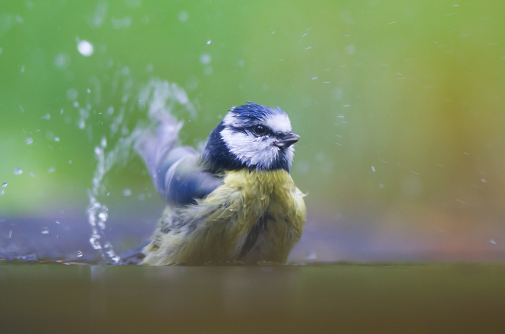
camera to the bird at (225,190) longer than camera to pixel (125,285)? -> yes
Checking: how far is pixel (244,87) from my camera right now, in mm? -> 168 millimetres
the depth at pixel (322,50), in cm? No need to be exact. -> 18 centimetres
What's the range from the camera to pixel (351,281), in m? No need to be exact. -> 0.10 metres
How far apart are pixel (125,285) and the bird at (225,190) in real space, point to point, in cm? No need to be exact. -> 6 centimetres
